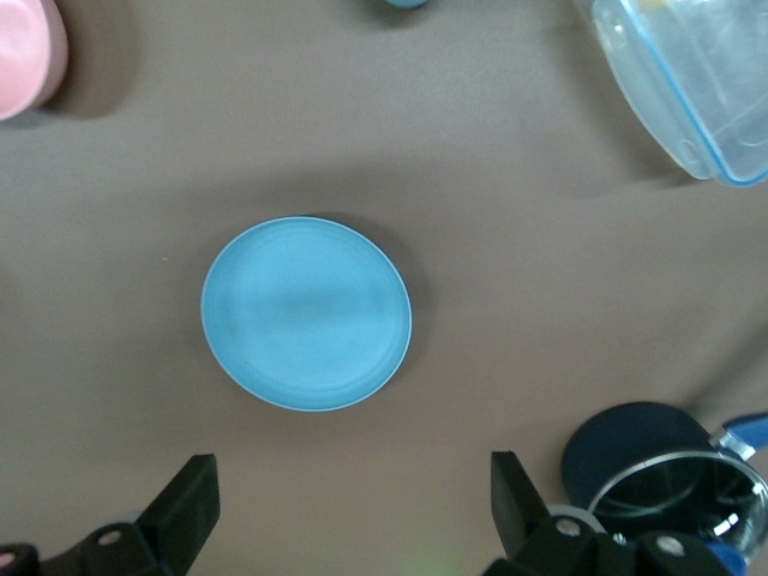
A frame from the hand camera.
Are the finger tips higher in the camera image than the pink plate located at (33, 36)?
no
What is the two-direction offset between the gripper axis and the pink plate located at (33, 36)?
10.6 in left / 9.3 in up
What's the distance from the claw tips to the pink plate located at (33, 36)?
16.9 in
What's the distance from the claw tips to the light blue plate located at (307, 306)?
11.8 in
